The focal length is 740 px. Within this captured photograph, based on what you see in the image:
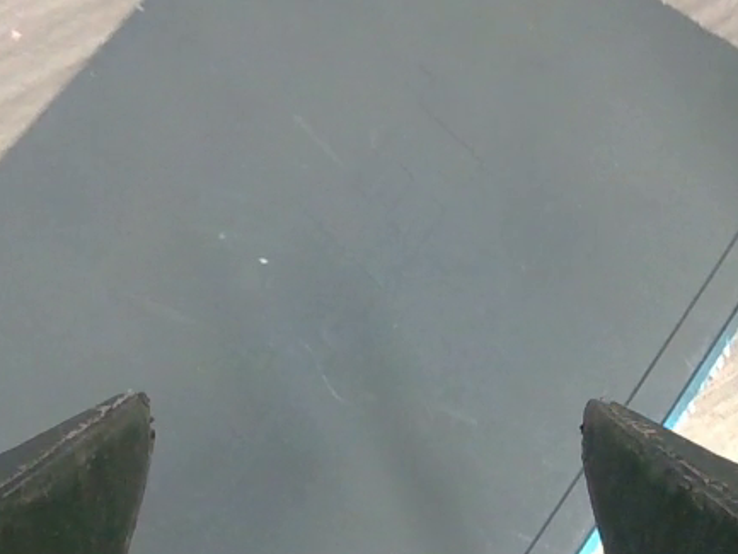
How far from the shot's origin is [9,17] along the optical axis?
1.252 ft

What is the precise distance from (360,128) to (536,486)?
0.162 m

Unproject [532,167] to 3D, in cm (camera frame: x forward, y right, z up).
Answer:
(31.0, 6.9, 4.5)

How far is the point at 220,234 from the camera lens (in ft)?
0.998

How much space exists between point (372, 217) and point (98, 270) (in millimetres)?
114

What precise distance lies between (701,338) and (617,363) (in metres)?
0.036

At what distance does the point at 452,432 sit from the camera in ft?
0.923

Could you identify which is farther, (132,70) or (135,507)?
(132,70)

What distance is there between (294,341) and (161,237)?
70 mm

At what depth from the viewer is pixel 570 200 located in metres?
0.306

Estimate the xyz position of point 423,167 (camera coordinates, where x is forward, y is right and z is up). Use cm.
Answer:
(31.1, 2.3, 4.5)

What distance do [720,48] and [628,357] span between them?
0.144 metres

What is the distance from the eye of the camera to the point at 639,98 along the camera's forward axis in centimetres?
31.8

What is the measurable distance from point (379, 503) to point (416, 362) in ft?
0.185

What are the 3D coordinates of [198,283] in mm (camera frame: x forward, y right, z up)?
(299, -69, -3)

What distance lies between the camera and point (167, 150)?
0.314 metres

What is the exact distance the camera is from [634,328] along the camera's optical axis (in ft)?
0.955

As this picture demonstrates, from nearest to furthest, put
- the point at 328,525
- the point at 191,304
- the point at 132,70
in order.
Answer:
the point at 328,525
the point at 191,304
the point at 132,70

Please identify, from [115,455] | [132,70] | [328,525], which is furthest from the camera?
[132,70]

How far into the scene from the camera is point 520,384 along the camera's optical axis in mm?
286

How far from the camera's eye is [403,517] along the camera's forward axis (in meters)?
0.273

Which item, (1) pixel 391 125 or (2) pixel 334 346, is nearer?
(2) pixel 334 346

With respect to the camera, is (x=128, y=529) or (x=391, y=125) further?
(x=391, y=125)
